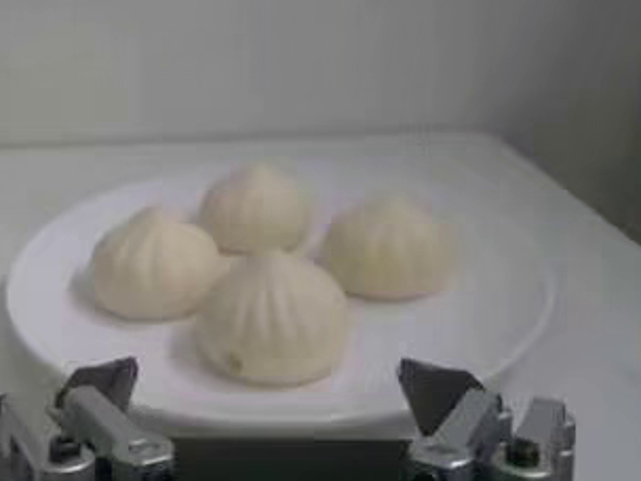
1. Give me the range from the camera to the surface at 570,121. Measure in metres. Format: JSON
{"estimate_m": 0.752}
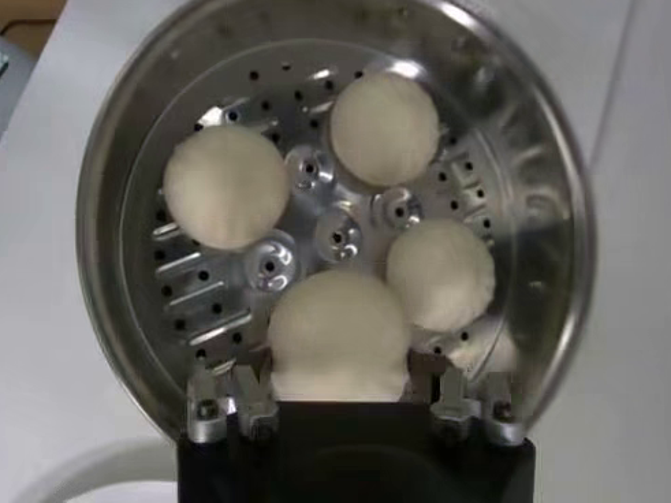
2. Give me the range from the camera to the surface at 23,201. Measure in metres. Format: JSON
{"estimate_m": 0.391}
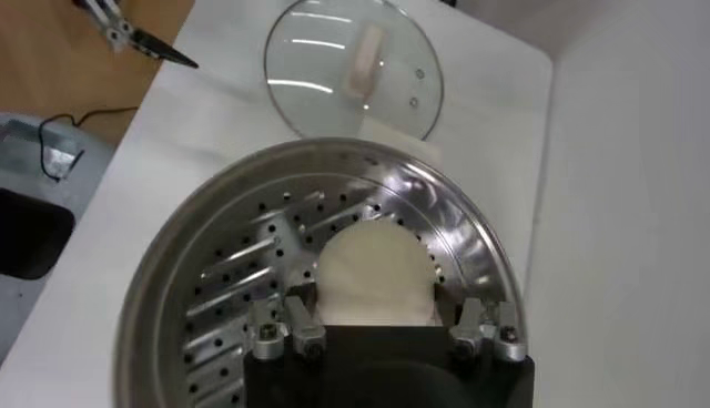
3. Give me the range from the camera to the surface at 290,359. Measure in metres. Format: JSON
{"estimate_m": 0.143}
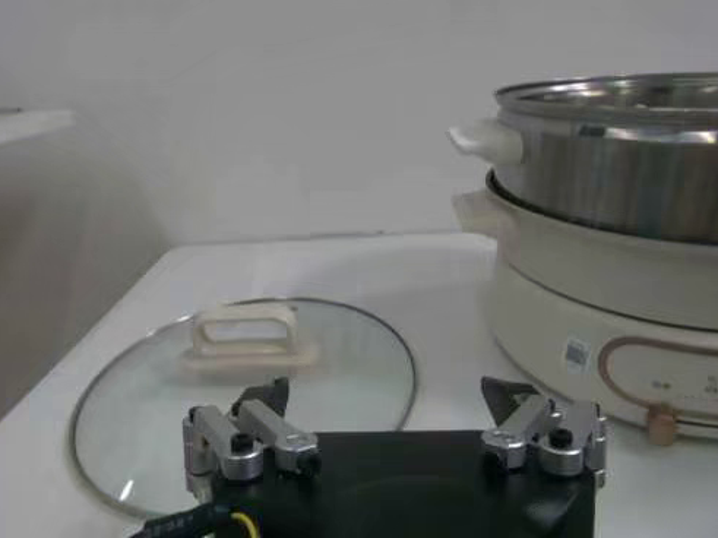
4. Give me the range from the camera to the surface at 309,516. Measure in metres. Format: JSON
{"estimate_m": 0.133}
